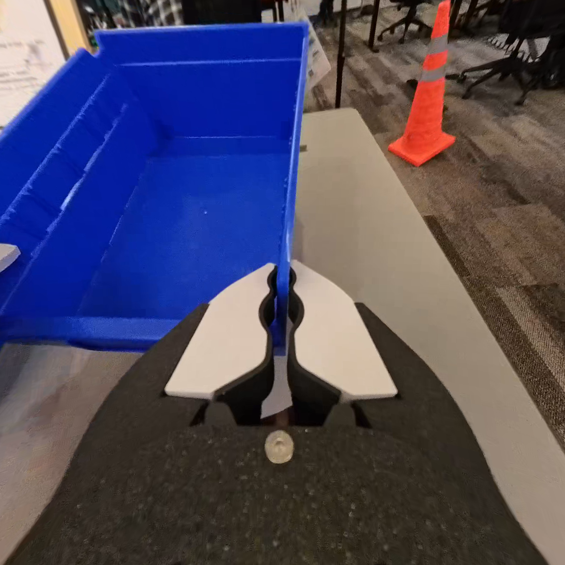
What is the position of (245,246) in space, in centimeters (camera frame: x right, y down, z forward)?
(-3.6, -3.5, 22.9)

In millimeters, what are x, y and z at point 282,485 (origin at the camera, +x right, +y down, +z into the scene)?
(0, 37, 44)

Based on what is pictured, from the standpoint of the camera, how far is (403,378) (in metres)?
0.067

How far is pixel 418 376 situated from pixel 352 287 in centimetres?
21.2

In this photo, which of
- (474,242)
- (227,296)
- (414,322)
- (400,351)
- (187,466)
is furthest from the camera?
(474,242)

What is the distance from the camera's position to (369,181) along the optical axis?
0.389 meters

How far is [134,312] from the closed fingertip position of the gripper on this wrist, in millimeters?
149

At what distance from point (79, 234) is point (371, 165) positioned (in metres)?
0.426

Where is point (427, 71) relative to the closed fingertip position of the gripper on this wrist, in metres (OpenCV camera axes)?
(0.781, -1.125, 1.130)

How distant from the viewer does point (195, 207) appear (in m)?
0.256

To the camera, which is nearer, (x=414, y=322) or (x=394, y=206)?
(x=414, y=322)

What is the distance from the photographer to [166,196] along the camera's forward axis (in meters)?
0.267

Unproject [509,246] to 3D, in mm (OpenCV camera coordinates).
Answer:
(1092, -175, 1141)

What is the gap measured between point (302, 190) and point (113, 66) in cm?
26.6

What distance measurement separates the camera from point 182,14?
1.075 m

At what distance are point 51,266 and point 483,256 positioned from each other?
1.479m

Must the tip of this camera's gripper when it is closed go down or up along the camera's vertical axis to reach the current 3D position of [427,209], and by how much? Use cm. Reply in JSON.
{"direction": "up", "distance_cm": 40.7}

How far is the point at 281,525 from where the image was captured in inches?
1.56

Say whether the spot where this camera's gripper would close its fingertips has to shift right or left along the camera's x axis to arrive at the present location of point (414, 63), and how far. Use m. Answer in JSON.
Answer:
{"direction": "right", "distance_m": 1.507}

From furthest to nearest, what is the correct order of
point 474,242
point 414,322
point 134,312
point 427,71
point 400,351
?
point 427,71 > point 474,242 > point 414,322 > point 134,312 > point 400,351

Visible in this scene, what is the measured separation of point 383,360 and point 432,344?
195 mm

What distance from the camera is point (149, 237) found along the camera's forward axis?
0.243 m

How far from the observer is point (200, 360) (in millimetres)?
72

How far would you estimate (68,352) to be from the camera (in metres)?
0.264

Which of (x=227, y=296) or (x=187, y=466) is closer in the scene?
(x=187, y=466)

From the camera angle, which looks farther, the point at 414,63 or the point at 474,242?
the point at 414,63

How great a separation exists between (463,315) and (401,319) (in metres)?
0.060
